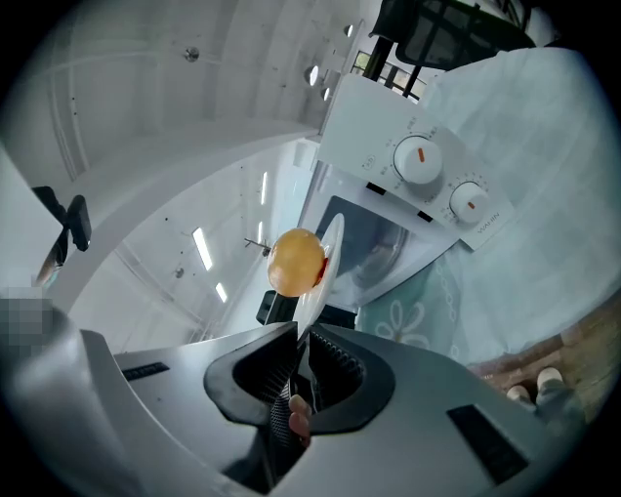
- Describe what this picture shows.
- A fisheye view shows a gripper holding a white plate with a round orange-yellow item on it, in front of a white microwave on a table covered with a pale cloth.
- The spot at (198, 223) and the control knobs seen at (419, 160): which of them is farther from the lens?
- The spot at (198, 223)
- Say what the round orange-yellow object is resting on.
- A white plate
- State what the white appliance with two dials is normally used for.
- It is normally used for heating food.
